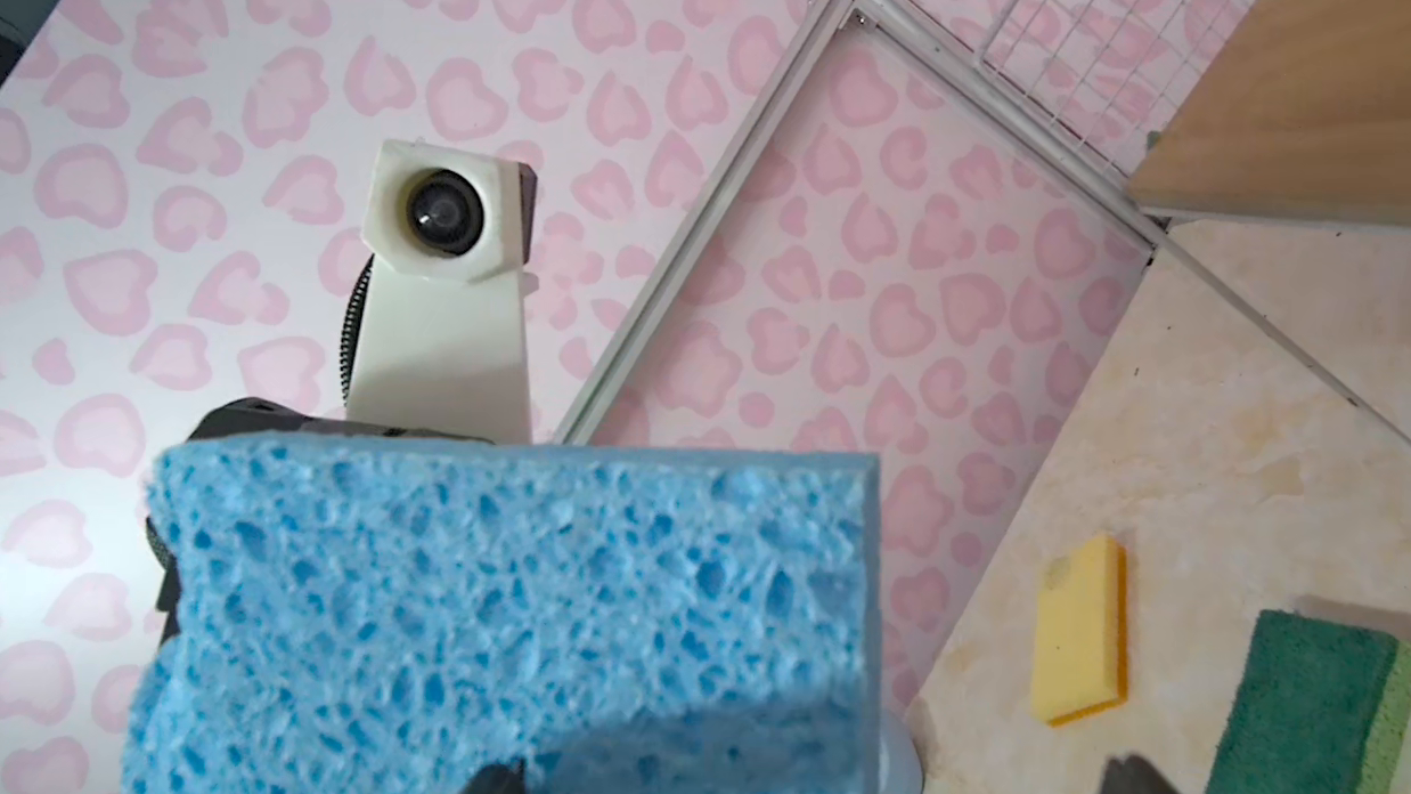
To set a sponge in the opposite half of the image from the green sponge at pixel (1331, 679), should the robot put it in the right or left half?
Left

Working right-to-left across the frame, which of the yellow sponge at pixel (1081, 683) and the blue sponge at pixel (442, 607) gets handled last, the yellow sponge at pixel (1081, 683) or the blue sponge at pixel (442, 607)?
The blue sponge

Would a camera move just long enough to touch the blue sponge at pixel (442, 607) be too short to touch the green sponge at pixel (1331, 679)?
Yes

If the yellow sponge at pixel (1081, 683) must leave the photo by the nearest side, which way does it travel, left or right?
Right

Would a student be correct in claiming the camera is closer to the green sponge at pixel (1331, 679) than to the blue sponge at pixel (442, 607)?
No

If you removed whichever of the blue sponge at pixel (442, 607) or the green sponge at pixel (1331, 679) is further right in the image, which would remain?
The blue sponge

